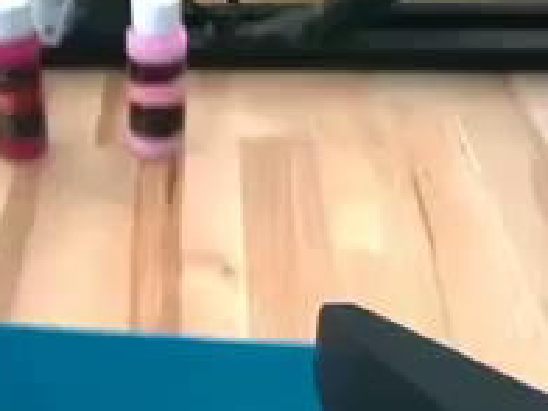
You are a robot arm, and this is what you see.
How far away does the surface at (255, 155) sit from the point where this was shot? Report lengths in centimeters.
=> About 54.4 centimeters
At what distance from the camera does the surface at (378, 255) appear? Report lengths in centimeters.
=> About 47.8 centimeters
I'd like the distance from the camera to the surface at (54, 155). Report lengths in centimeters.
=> About 52.9 centimeters
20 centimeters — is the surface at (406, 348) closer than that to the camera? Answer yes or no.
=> Yes
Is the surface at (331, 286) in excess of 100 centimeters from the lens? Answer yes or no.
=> No
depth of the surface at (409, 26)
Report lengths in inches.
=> About 25.8 inches
